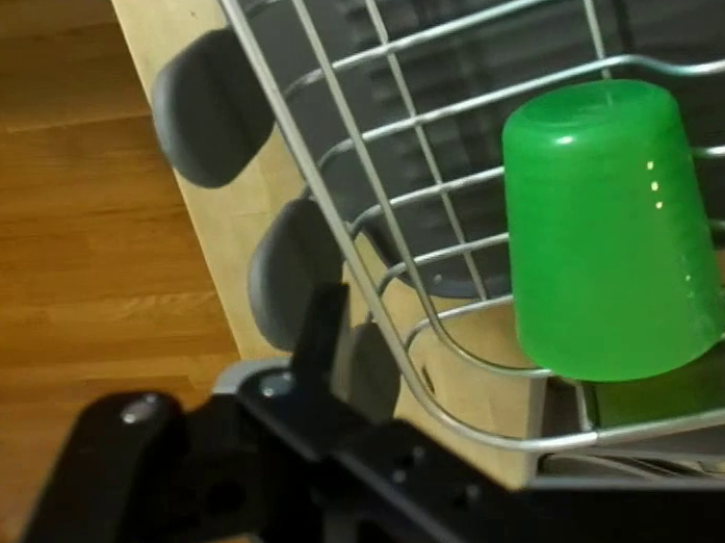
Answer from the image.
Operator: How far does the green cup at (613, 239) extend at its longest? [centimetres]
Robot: 10.2 centimetres
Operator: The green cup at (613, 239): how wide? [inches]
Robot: 2.7 inches
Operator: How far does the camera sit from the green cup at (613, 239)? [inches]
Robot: 9.7 inches
